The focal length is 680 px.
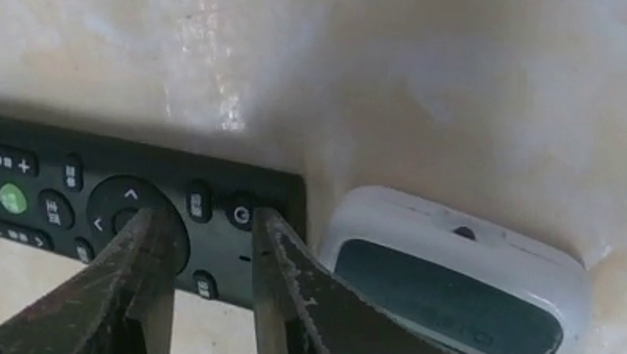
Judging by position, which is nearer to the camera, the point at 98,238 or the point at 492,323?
the point at 492,323

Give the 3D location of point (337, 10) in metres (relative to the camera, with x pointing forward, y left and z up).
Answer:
(0.137, -0.005, 0.034)

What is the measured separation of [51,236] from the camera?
18.0cm

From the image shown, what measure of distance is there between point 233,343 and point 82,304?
112 millimetres

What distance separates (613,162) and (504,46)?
0.030 metres

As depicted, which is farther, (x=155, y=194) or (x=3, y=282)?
(x=3, y=282)

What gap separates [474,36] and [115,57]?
84 millimetres

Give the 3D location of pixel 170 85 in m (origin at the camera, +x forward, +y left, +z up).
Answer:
(0.160, 0.034, 0.022)

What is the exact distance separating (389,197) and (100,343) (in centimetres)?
8.1

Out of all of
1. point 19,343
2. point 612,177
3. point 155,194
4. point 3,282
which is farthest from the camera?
point 3,282

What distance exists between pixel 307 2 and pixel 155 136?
56mm

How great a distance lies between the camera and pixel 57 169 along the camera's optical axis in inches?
6.62

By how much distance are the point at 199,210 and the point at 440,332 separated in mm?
60

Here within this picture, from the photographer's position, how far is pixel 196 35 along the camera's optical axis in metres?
0.151

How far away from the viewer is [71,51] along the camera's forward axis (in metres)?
0.165

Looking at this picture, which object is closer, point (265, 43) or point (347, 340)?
point (347, 340)

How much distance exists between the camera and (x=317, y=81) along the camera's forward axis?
14.6 cm

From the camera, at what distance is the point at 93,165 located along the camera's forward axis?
16.5 centimetres

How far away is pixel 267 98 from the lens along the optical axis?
15.3 centimetres

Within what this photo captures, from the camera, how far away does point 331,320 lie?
0.287 feet

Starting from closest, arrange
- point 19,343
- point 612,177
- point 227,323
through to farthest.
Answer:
point 19,343 → point 612,177 → point 227,323

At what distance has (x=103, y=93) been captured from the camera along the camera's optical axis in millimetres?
168

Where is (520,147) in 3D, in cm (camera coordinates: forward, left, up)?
(13.9, -4.0, 0.6)
